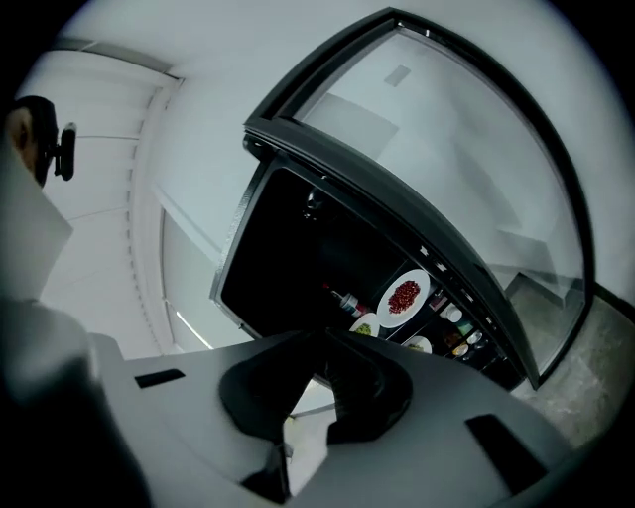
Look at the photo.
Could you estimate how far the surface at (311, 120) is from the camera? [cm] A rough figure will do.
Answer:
15
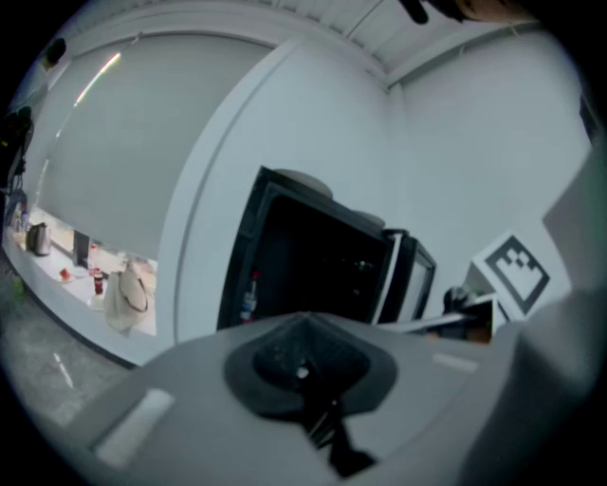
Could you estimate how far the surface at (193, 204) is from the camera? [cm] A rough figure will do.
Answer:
45
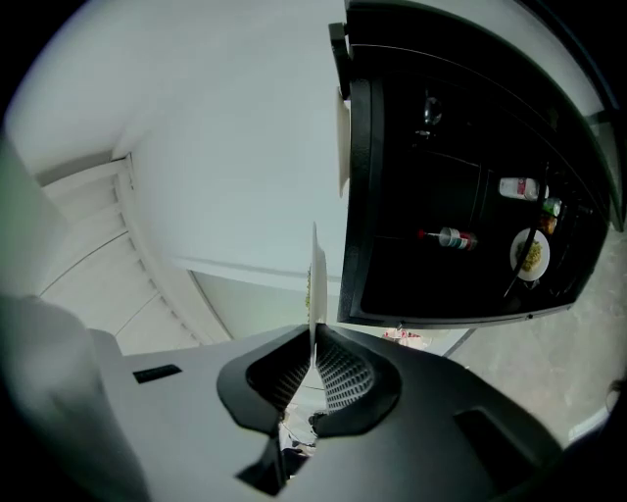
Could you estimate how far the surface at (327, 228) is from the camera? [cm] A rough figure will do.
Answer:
59
